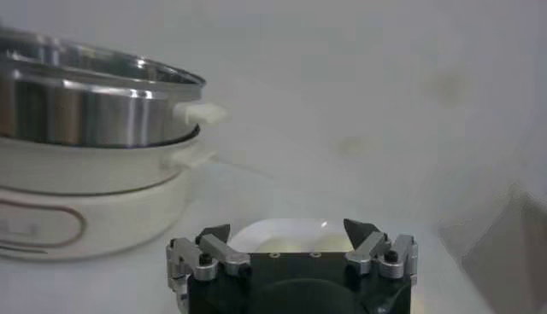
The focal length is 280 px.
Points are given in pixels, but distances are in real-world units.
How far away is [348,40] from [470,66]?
0.797ft

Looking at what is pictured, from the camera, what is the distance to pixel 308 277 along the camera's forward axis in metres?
0.144

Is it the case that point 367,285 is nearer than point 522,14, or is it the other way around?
point 367,285

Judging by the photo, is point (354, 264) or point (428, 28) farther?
point (428, 28)

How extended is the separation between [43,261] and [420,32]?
69.0 centimetres

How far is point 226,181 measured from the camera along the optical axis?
2.098 feet

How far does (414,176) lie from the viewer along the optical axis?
61.1 centimetres

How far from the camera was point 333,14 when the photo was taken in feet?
1.908

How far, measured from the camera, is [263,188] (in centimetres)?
67.2

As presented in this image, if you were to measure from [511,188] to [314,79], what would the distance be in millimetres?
466

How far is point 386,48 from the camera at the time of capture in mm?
572

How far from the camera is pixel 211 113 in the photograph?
369 millimetres

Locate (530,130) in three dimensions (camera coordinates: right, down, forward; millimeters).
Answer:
(499, -63, 546)

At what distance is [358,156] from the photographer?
0.628 metres

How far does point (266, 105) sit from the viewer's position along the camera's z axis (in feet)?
2.144

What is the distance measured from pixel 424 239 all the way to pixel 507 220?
170mm

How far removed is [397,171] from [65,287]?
0.594 metres

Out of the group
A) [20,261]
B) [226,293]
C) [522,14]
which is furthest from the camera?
[522,14]

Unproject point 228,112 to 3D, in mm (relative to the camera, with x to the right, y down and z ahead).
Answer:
(-113, -120, 676)

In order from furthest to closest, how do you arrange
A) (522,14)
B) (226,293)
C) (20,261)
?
(522,14) > (20,261) > (226,293)

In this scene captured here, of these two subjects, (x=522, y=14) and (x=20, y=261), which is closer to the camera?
(x=20, y=261)

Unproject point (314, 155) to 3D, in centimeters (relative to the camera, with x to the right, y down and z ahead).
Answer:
(8.8, -1.5, 64.9)

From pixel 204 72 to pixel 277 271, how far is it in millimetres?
619
